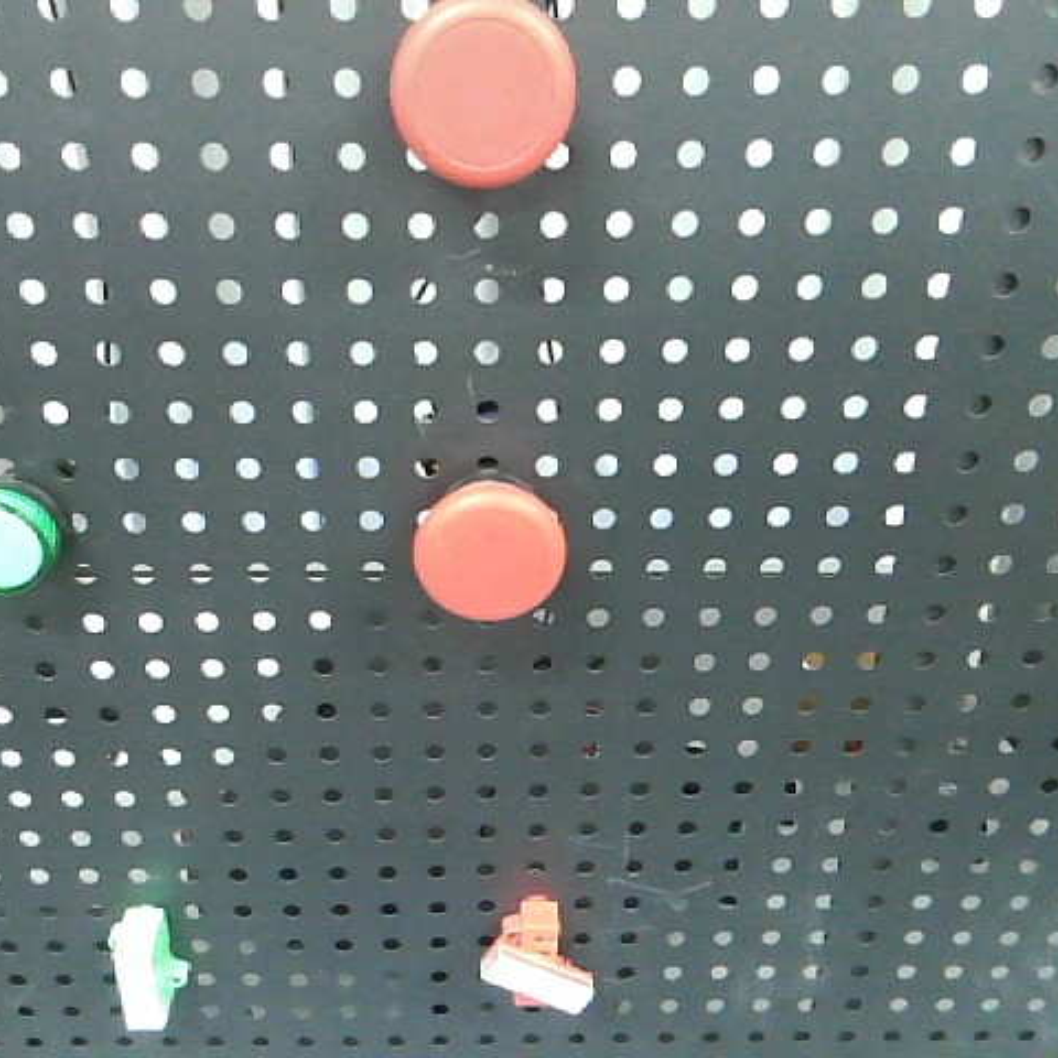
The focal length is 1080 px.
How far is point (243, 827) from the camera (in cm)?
33.9
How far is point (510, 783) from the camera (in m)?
0.332
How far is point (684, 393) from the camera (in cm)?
27.7
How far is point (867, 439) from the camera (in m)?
0.285
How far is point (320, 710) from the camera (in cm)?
31.9
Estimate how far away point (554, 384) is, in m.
0.276
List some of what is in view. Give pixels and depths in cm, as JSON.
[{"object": "black perforated pegboard panel", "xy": [706, 576], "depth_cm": 30.0}]
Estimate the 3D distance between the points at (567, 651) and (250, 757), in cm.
10.1
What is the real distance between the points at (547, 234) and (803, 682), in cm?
15.2
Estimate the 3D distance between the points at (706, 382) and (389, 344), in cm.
8.1
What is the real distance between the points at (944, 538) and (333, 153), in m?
0.191
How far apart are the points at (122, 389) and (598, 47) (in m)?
0.141
